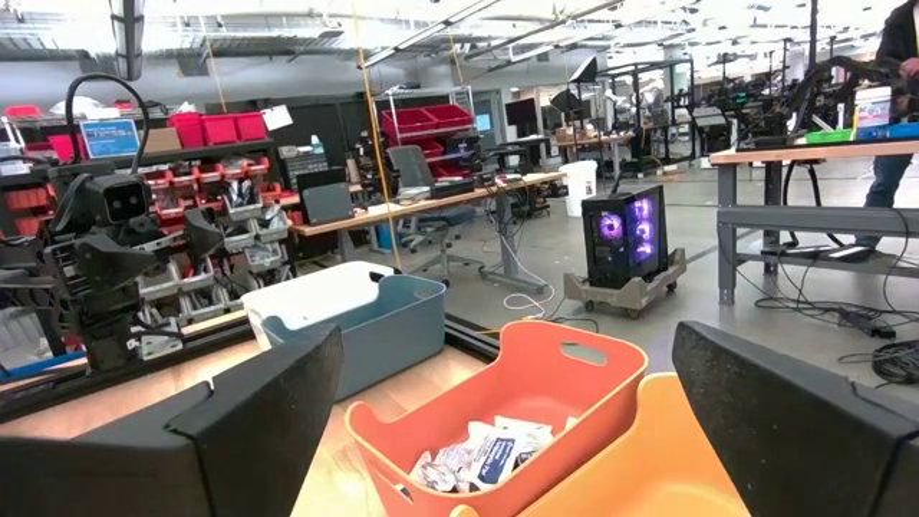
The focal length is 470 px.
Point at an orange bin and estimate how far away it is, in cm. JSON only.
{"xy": [540, 387], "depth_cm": 44.0}
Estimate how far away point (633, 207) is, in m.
2.28
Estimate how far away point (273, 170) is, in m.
2.06
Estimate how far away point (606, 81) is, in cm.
493.5
